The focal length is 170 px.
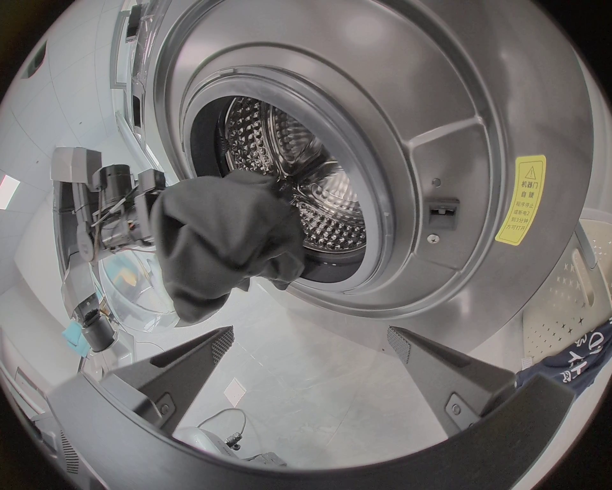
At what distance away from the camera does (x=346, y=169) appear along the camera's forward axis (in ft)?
0.334

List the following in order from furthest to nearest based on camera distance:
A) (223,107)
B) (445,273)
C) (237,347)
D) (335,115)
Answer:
(237,347), (223,107), (445,273), (335,115)

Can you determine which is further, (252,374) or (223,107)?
(252,374)

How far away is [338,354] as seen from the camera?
0.447 meters

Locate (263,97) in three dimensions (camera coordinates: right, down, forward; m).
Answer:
(-0.029, -0.099, 0.087)

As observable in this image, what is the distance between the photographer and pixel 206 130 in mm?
180

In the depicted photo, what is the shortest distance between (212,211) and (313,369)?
0.522m

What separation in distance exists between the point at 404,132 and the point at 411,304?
0.568 ft

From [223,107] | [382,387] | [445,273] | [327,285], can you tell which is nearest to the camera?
[445,273]

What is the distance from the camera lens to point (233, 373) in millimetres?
510

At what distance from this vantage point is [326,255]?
1.058 feet

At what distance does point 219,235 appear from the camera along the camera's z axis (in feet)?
0.489

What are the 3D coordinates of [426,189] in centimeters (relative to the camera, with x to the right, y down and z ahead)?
(7.1, -3.3, 8.4)

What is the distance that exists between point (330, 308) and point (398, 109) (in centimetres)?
32.1

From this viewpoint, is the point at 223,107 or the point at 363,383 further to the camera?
the point at 363,383

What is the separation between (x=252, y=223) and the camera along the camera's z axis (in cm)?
15.6

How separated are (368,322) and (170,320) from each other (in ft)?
1.431

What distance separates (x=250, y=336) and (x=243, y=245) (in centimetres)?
62.4

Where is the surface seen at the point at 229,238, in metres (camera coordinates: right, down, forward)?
(-0.075, -0.007, 0.152)

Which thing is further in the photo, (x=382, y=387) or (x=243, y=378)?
(x=243, y=378)

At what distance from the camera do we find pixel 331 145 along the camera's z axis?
0.094m

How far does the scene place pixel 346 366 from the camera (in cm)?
41.2

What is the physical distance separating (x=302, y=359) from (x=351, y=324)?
0.278 meters
